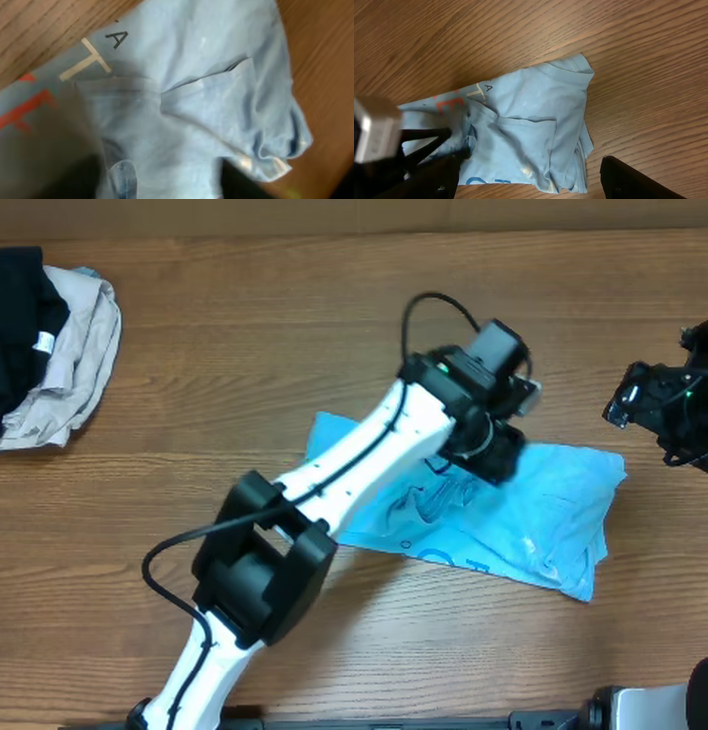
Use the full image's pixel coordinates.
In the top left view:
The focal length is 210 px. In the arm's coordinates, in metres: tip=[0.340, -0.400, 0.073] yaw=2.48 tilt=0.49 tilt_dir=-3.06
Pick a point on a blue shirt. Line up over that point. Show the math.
Blue shirt: at (212, 52)
Where the gripper would land: (133, 130)
Error right in the image ≈ 0.070 m
Error up in the image ≈ 0.056 m
Image right, in the arm's axes = (cos(yaw), sin(yaw)) = (cos(2.48), sin(2.48)) = (-0.789, 0.614)
Image up, in the arm's axes = (-sin(yaw), cos(yaw)) = (-0.614, -0.789)
Move = error right · image right + error up · image up = 0.070 · (-0.789, 0.614) + 0.056 · (-0.614, -0.789) = (-0.090, -0.001) m
New position = tip + move = (0.340, -0.400) + (-0.090, -0.001) = (0.250, -0.401) m
Distance to move = √((-0.090)² + (-0.001)²) = 0.090 m
Lined up already (within 0.02 m)? 0.090 ≥ 0.02, so no
